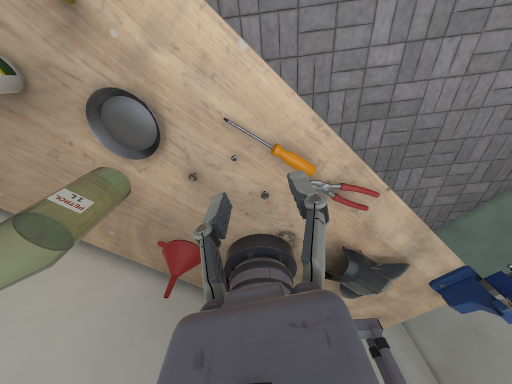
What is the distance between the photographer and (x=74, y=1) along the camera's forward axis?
251 mm

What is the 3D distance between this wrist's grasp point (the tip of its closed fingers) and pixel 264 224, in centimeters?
35.5

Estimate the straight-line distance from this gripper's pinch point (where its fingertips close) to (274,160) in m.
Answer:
0.265

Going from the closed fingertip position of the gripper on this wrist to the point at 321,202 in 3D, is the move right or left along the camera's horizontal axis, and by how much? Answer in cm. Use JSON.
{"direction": "right", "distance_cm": 3.2}

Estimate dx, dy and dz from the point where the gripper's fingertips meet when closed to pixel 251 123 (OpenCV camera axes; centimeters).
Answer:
(-1.0, -13.6, 21.3)

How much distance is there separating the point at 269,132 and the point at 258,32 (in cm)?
93.0

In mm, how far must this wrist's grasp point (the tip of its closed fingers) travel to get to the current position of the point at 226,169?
275

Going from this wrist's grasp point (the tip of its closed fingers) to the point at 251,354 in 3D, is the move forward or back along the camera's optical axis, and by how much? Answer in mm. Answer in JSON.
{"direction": "back", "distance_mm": 85}

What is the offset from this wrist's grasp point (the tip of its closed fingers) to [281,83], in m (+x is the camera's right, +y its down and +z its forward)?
(0.042, -0.191, 0.180)

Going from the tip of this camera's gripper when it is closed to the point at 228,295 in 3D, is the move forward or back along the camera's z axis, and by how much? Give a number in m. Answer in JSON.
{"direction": "back", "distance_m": 0.067}

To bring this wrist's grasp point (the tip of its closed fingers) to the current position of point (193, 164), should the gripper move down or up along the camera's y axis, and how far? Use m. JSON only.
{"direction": "up", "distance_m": 0.065}

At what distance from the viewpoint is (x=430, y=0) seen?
89.3cm

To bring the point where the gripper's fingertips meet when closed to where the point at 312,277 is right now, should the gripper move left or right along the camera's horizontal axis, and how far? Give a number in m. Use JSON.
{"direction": "right", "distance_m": 0.020}

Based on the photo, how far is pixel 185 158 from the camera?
376 mm

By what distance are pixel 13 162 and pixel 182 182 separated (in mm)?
341

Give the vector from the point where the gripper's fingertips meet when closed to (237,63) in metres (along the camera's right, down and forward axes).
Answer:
(-0.032, -0.214, 0.164)

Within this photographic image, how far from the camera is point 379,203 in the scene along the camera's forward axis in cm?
44.5

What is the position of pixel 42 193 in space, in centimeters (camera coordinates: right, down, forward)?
(-48.8, 0.3, 41.5)

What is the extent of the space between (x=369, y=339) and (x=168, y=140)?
591 mm

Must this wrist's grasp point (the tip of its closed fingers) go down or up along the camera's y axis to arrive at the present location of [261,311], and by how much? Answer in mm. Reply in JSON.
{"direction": "down", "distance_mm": 28}
